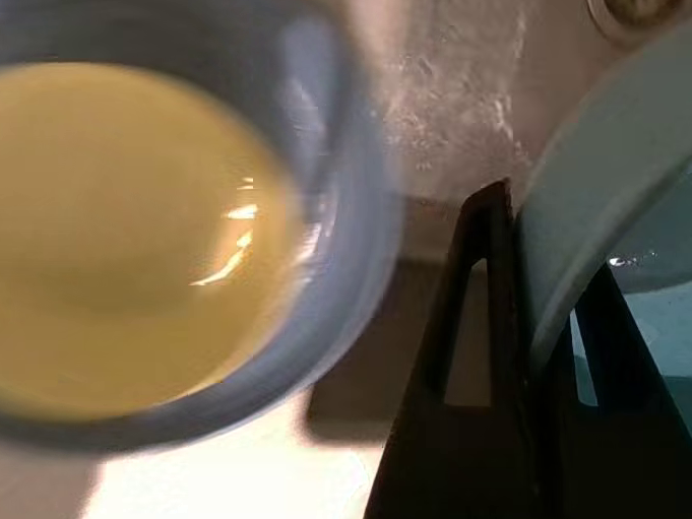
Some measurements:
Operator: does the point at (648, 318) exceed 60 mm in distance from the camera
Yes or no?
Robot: yes
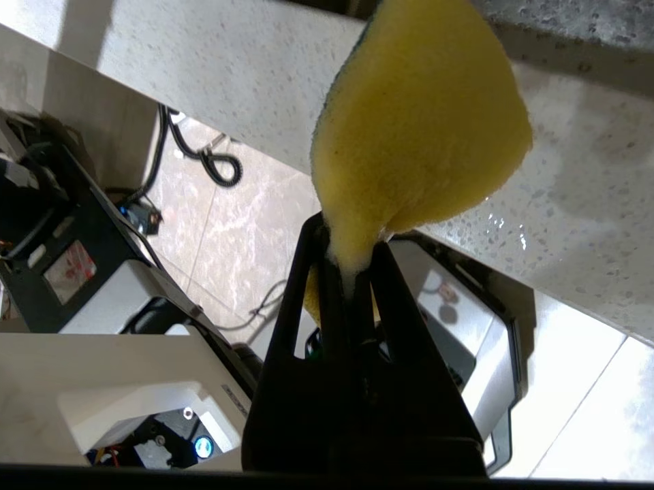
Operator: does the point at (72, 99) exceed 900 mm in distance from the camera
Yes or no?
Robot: yes
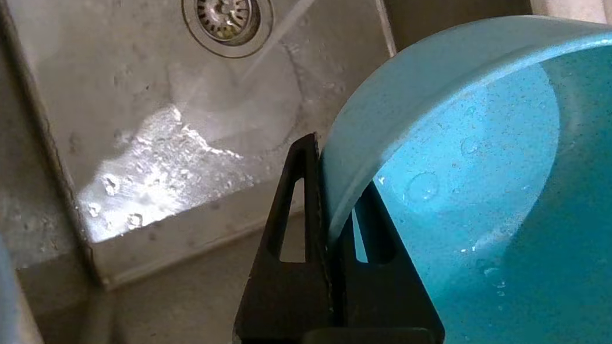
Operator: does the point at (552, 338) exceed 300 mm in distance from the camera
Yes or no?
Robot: no
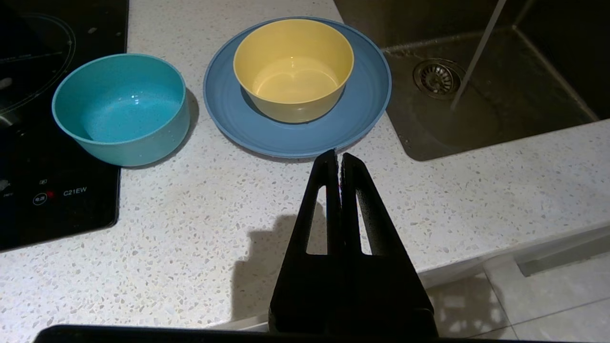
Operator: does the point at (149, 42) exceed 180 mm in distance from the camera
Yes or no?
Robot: yes
